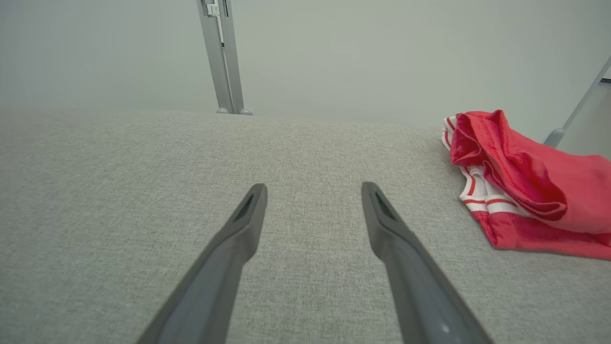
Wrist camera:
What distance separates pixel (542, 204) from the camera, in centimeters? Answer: roughly 15.6 cm
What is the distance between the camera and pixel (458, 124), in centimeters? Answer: roughly 25.8 cm
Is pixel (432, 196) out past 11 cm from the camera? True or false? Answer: true
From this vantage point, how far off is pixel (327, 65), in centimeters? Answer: roughly 59.9 cm
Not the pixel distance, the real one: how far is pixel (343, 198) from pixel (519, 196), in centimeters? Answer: roughly 13.1 cm
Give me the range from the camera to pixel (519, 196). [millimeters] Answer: roughly 173 mm
